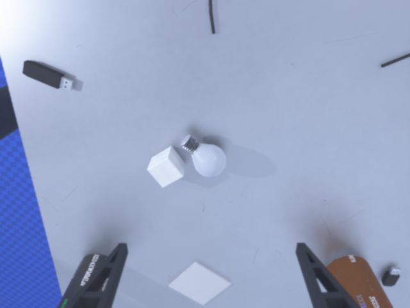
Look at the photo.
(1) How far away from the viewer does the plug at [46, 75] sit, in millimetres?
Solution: 315 millimetres
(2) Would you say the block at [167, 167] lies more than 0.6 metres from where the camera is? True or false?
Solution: false
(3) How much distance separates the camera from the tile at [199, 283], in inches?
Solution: 18.7 inches
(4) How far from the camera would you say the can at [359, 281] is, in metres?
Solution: 0.391 metres
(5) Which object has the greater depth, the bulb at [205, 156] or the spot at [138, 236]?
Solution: the spot at [138, 236]
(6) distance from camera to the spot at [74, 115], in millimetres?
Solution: 346 millimetres
